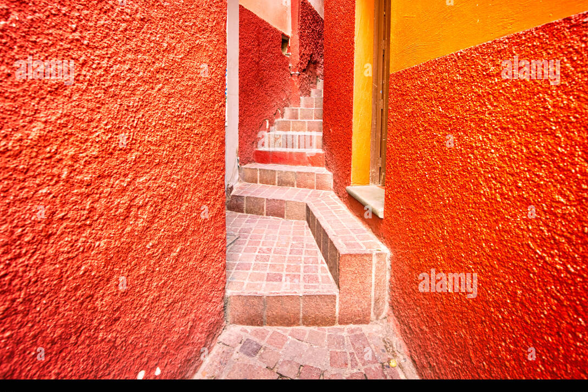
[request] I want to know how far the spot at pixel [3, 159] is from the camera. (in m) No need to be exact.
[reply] 1.1
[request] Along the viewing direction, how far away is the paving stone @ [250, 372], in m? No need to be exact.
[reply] 1.9
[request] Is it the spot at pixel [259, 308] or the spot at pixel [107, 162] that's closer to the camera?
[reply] spot at pixel [107, 162]
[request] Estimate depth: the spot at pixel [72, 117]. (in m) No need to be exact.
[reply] 1.3
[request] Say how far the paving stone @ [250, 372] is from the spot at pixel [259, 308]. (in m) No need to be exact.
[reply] 0.4
